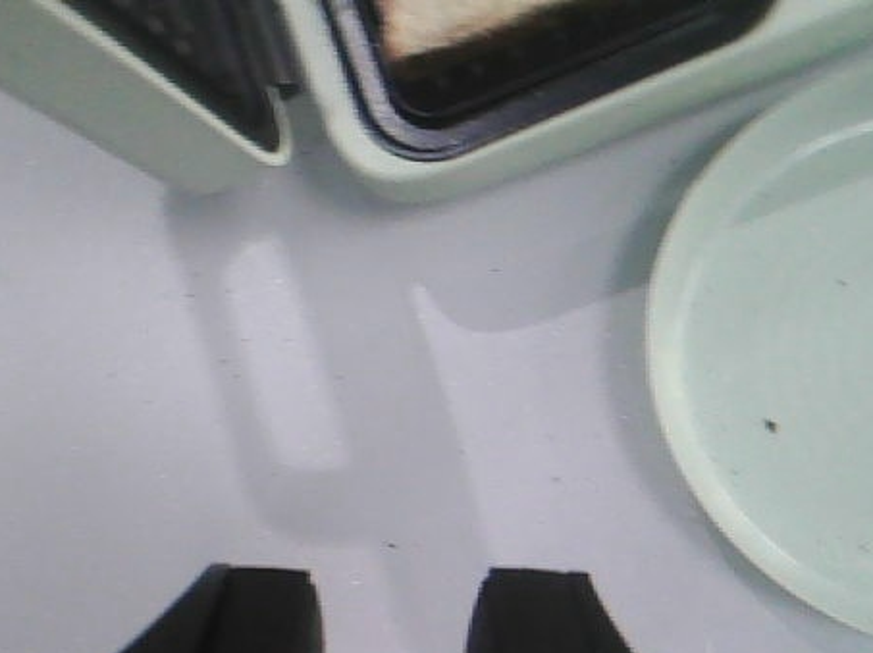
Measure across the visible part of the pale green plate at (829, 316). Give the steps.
Real size ~ 17.2 cm
Opposite edges: (829, 81), (829, 613)
Size in pixels = 613 - 81 = 532 px
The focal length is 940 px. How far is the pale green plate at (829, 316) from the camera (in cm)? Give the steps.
Distance = focal length * real size / size in pixels = 940 * 17.2 / 532 = 30.4 cm
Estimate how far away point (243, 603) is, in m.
0.105
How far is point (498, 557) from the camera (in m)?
0.333
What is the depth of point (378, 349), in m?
0.353
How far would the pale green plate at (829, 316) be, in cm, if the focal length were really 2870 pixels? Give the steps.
Distance = focal length * real size / size in pixels = 2870 * 17.2 / 532 = 92.8 cm
